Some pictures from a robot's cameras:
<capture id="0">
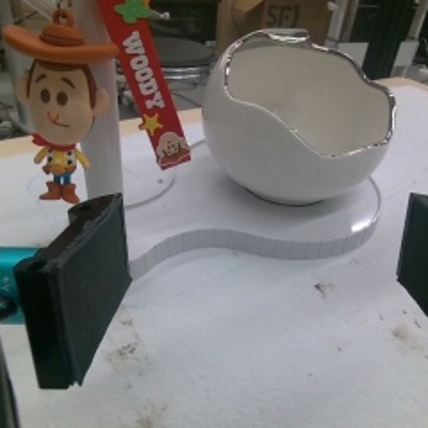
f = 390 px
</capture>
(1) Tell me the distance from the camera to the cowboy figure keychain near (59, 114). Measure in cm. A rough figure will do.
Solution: 15 cm.
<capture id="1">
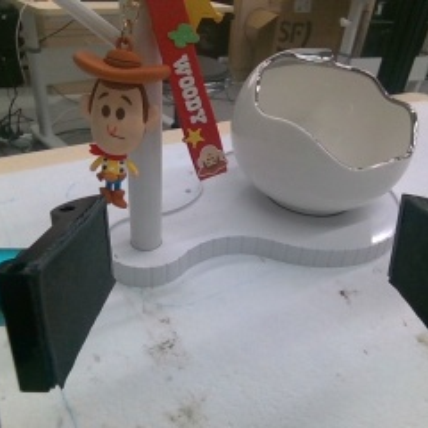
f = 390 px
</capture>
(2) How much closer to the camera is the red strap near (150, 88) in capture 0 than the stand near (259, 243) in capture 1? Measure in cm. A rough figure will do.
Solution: 10 cm.
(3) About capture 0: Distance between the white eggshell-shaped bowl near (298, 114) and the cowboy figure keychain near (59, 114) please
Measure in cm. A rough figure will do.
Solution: 22 cm.
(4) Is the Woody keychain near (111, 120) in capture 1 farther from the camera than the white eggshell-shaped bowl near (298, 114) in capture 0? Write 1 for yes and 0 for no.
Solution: 0
